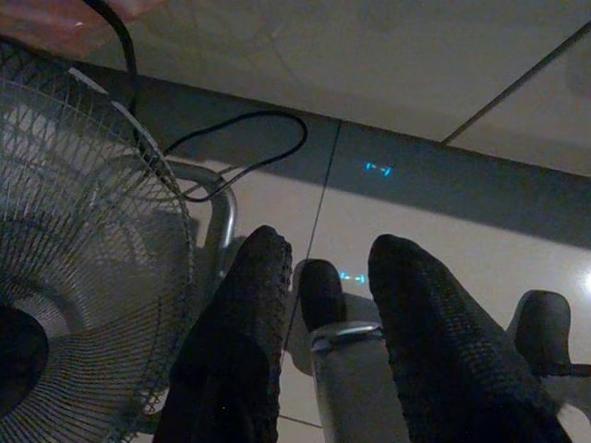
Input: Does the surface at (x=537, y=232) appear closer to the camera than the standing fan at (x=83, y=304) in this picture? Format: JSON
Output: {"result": false}
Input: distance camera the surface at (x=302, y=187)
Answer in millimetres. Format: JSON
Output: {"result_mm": 599}
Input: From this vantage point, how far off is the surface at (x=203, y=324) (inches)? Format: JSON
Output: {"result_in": 2.6}
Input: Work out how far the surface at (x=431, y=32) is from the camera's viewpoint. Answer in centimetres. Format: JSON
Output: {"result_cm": 30.2}
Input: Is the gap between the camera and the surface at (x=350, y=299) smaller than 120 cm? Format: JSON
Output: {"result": true}
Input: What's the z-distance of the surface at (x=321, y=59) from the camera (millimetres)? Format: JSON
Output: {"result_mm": 391}
